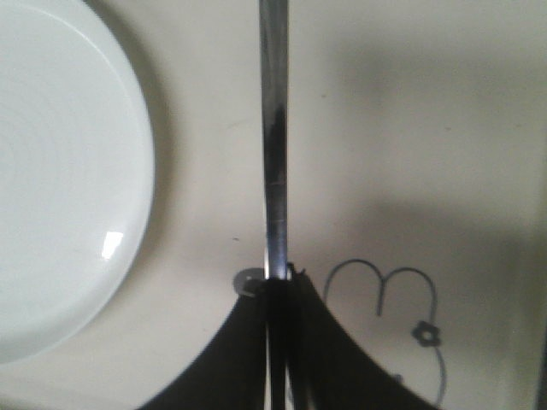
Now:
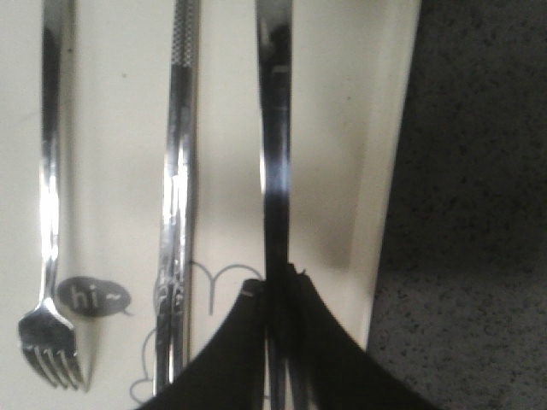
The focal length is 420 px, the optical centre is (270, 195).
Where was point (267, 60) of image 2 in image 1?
moved
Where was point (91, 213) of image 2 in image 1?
hidden
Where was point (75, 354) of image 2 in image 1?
hidden
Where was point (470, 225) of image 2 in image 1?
out of view
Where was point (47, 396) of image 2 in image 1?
hidden
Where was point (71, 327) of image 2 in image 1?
hidden
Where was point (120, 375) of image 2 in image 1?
hidden
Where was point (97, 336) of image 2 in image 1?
hidden
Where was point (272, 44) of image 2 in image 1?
moved
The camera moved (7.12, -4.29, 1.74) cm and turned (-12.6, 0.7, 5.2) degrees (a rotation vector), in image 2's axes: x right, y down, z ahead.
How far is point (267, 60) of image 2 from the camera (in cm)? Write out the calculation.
Same point in image 1: it moved, so can't triangulate
Depth by eye ≈ 8.4 cm
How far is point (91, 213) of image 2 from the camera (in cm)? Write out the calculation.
Same point in image 1: hidden, so can't triangulate
Depth by eye ≈ 17.0 cm
